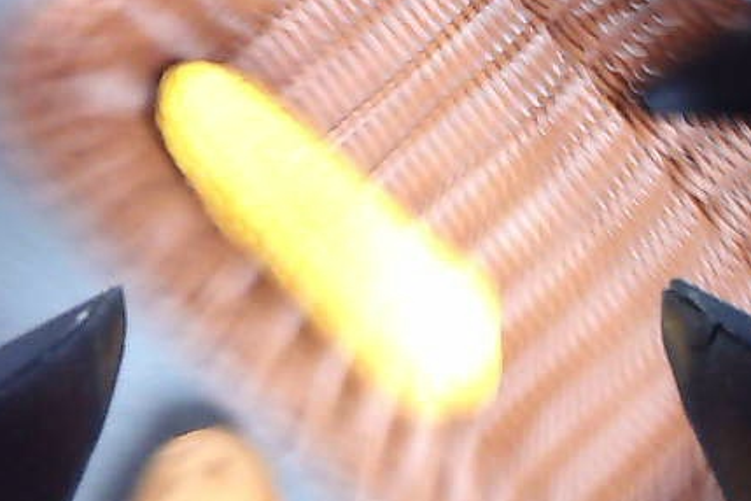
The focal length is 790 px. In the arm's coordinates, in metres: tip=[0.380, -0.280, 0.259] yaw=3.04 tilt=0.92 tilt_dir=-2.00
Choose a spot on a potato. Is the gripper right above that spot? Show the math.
Potato: at (200, 500)
Spot straight below the gripper: (188, 456)
Gap right in the image ≈ 0.006 m
Gap up in the image ≈ -0.015 m
Image right, in the arm's axes = (cos(yaw), sin(yaw)) = (cos(3.04), sin(3.04)) = (-0.995, 0.101)
Image up, in the arm's axes = (-sin(yaw), cos(yaw)) = (-0.101, -0.995)
Move = gap right × image right + gap up × image up = 0.006 × (-0.995, 0.101) + (-0.015) × (-0.101, -0.995) = (-0.004, 0.016) m
New position = tip + move = (0.380, -0.280) + (-0.004, 0.016) = (0.376, -0.264) m
Distance to move = √((-0.004)² + 0.016²) = 0.016 m
Lined up (within 0.02 m)? 0.016 < 0.02, so yes
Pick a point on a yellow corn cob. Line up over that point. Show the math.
Yellow corn cob: at (333, 237)
Spot straight below the gripper: (188, 456)
Gap right in the image ≈ 0.032 m
Gap up in the image ≈ 0.068 m
Image right, in the arm's axes = (cos(yaw), sin(yaw)) = (cos(3.04), sin(3.04)) = (-0.995, 0.101)
Image up, in the arm's axes = (-sin(yaw), cos(yaw)) = (-0.101, -0.995)
Move = gap right × image right + gap up × image up = 0.032 × (-0.995, 0.101) + 0.068 × (-0.101, -0.995) = (-0.039, -0.064) m
New position = tip + move = (0.380, -0.280) + (-0.039, -0.064) = (0.341, -0.344) m
Distance to move = √((-0.039)² + (-0.064)²) = 0.075 m
Lined up already (within 0.02 m)? 0.075 ≥ 0.02, so no
